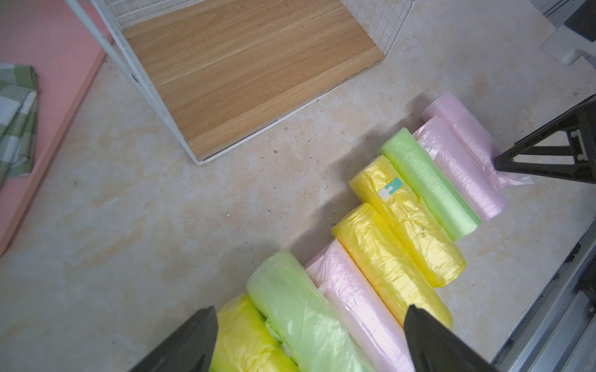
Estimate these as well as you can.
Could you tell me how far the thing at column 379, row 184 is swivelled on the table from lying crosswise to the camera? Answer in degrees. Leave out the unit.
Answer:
52
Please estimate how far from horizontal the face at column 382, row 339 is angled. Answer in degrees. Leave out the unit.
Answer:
3
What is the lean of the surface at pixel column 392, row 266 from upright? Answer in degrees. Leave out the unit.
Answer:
82
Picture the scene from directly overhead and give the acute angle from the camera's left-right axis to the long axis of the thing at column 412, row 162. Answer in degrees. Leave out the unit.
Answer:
51
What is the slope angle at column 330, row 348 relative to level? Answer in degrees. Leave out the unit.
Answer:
5
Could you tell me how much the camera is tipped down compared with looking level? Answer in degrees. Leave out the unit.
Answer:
72
